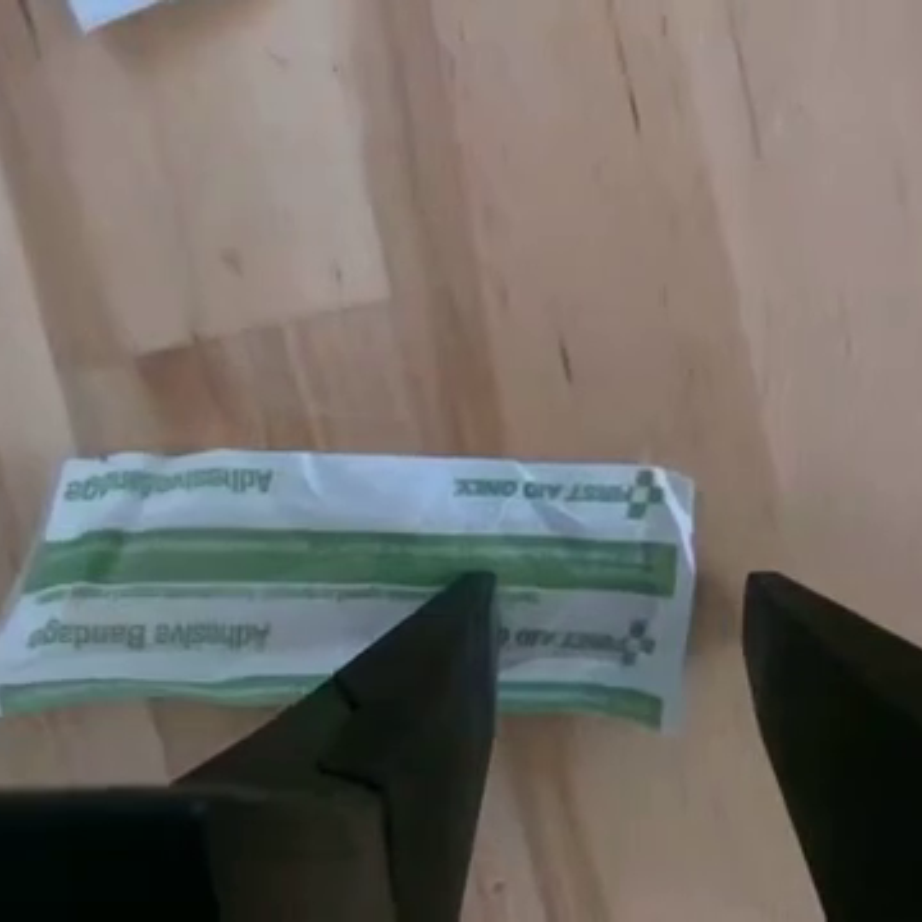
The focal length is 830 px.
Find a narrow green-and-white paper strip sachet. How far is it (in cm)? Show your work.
Pixel: (334, 587)
Edge pixels: (15, 581), (691, 594)
Size in pixels = sqrt((691 - 15)^2 + (594 - 581)^2) = 676 px
Physical size: about 8.7 cm
Depth = focal length * physical size / size in pixels = 830 * 8.7 / 676 = 10.7 cm
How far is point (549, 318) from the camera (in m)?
0.107
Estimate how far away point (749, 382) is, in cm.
10.9
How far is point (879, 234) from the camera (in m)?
0.109
